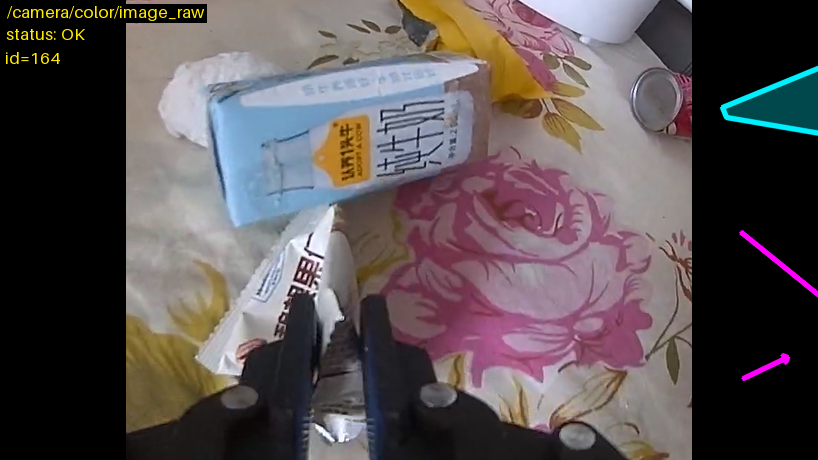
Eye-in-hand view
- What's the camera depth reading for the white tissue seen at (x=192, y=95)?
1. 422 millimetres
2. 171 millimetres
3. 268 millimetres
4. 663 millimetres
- 2.
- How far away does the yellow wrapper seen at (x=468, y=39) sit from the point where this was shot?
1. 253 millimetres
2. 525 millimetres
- 1.
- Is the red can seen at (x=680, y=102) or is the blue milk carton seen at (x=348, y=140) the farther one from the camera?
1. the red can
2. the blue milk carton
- 1.
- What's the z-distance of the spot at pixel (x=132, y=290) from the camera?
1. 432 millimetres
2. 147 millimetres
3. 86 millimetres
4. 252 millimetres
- 2.
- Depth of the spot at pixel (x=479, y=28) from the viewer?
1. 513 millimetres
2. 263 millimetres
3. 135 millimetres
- 2.
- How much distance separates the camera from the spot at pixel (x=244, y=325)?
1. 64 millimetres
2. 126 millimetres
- 2.
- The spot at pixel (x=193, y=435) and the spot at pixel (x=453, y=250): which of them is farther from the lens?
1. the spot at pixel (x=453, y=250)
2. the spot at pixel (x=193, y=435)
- 1.
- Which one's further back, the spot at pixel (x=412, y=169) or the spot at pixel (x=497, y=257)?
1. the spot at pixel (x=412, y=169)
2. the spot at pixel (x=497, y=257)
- 2.
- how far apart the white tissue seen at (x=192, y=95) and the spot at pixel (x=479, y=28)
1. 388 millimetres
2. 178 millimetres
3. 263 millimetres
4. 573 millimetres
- 2.
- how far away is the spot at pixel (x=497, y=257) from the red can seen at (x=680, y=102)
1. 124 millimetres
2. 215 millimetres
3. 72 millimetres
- 2.
